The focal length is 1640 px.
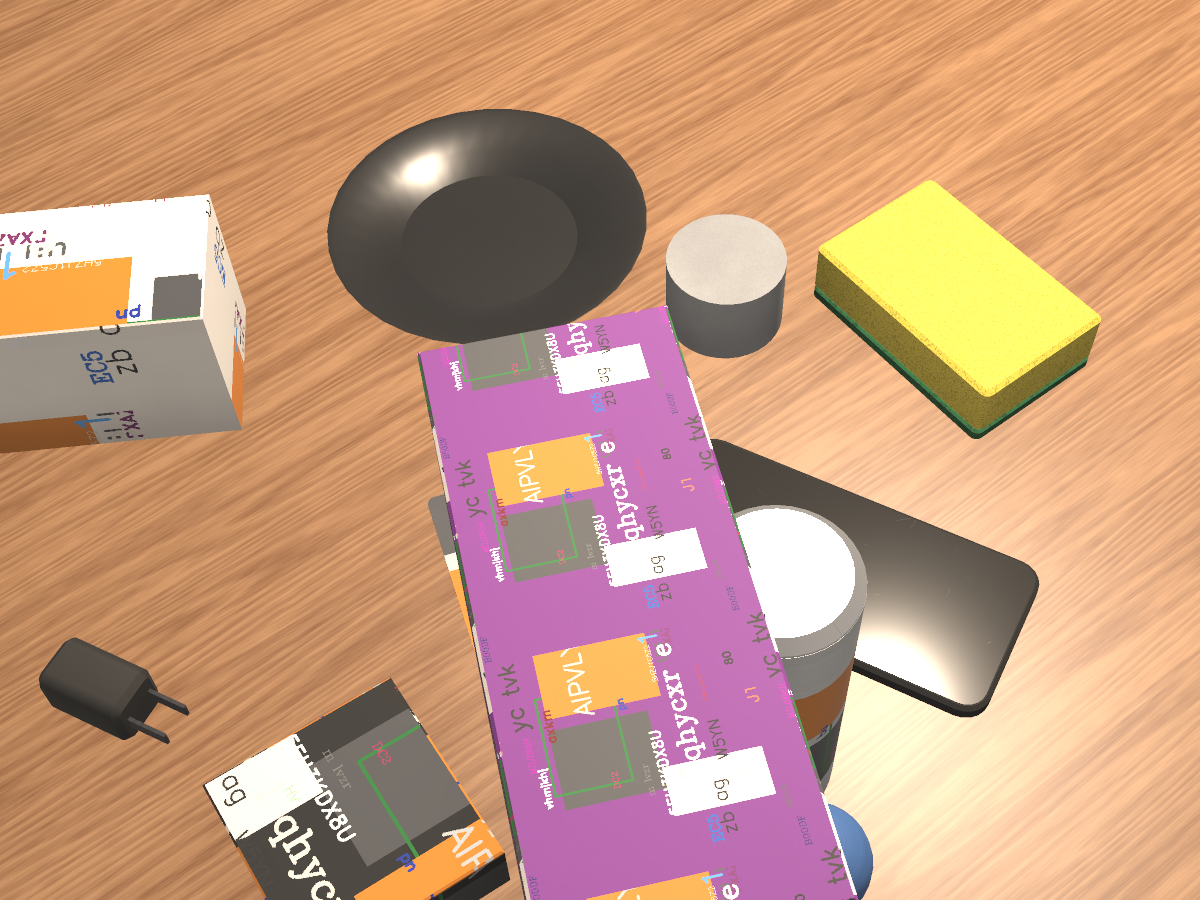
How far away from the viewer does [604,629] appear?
1.193ft

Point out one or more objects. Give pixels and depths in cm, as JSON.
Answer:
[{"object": "sponge", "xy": [955, 308], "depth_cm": 67.9}, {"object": "cylinder", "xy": [725, 285], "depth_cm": 68.5}]

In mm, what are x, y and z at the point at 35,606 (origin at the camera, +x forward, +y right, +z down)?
(647, -222, 62)

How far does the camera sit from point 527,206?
759mm

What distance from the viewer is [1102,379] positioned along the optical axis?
0.695 m

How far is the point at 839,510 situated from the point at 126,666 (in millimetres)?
279

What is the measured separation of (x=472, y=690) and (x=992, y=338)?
253 mm

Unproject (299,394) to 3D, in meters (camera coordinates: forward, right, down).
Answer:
(0.704, -0.129, -0.024)

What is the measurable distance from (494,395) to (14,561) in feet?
1.105

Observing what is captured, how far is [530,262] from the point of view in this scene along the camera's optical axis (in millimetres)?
739

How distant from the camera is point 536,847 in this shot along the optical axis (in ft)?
1.098

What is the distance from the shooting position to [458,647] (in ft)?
2.069

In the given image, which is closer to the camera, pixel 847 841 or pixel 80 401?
pixel 847 841

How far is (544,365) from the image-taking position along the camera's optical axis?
16.03 inches

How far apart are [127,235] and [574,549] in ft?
1.167

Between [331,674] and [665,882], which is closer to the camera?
[665,882]

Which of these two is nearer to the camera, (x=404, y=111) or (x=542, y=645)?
(x=542, y=645)

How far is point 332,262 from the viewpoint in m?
0.726
